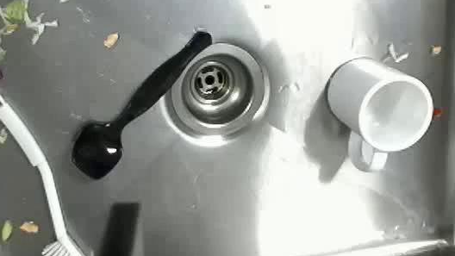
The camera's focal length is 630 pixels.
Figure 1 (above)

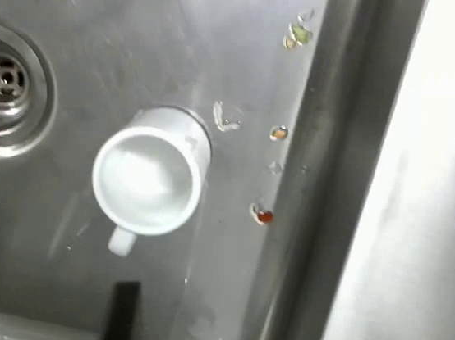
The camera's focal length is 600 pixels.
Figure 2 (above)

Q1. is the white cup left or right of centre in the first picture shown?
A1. right

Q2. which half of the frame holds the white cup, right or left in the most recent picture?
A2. left

